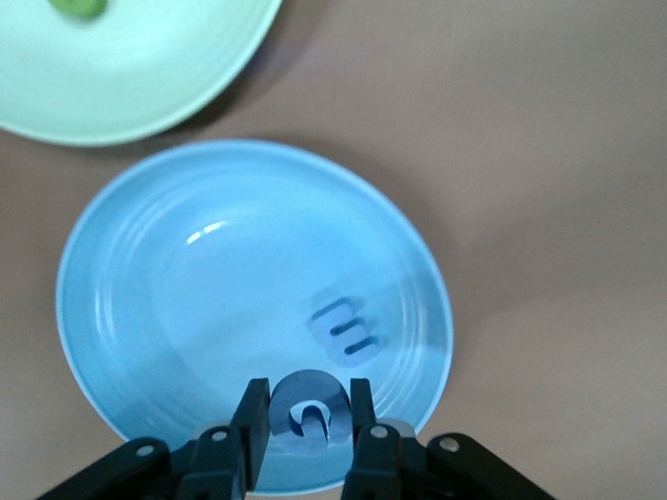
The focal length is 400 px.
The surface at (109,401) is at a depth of 8 inches.
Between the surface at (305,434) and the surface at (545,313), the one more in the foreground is the surface at (305,434).
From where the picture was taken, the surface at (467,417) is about 10 inches away.
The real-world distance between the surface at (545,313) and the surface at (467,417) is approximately 3 inches.
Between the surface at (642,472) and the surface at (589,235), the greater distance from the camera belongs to the surface at (642,472).
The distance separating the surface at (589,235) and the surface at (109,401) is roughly 10 inches.
